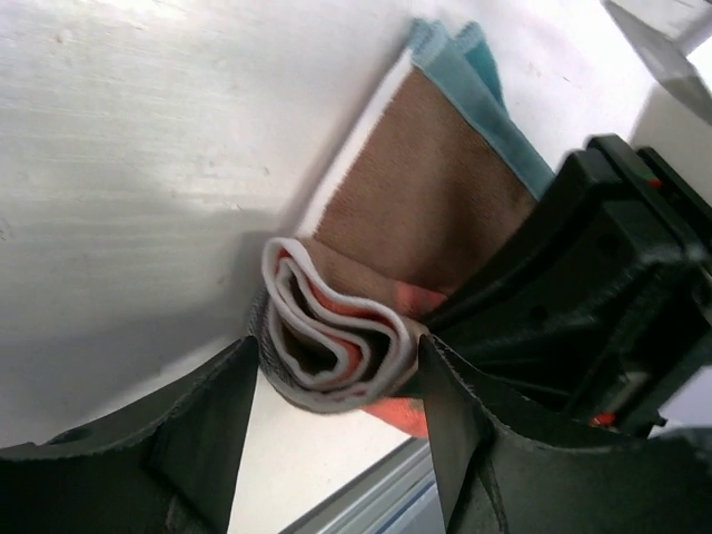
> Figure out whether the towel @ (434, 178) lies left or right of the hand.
Right
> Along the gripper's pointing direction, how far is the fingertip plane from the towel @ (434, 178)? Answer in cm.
Around 8.0 centimetres
